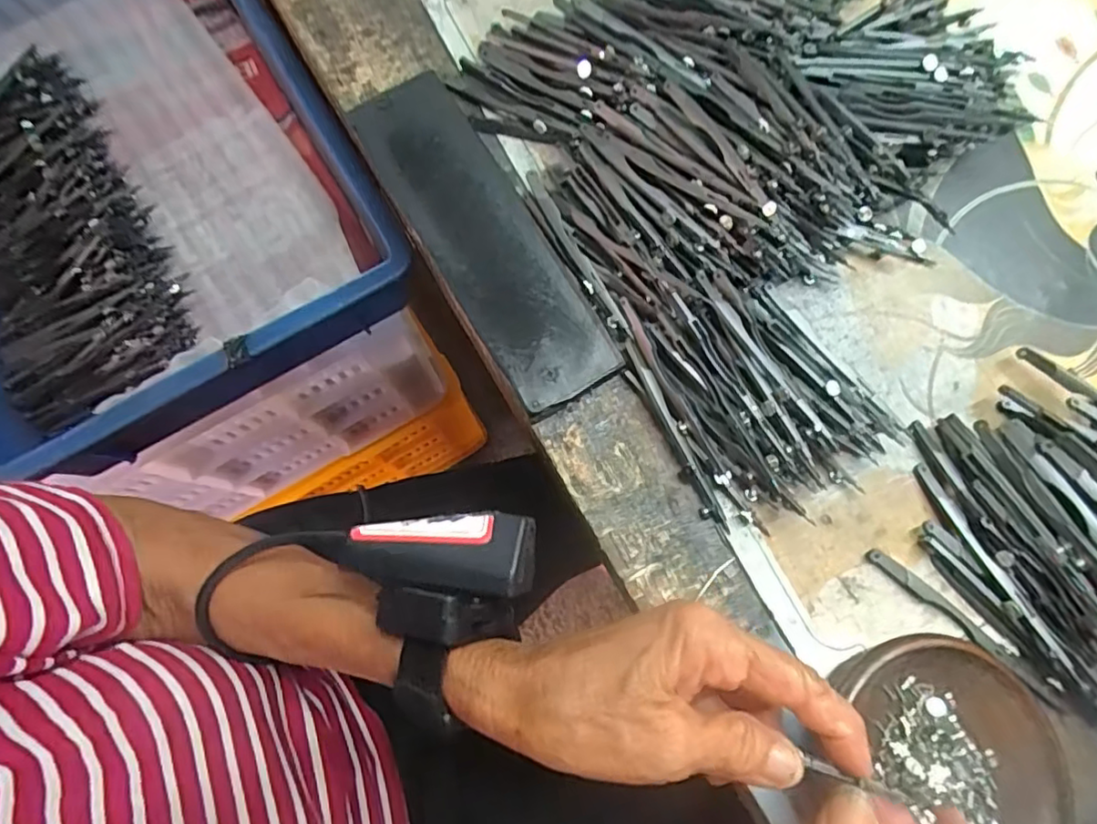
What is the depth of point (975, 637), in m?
0.28
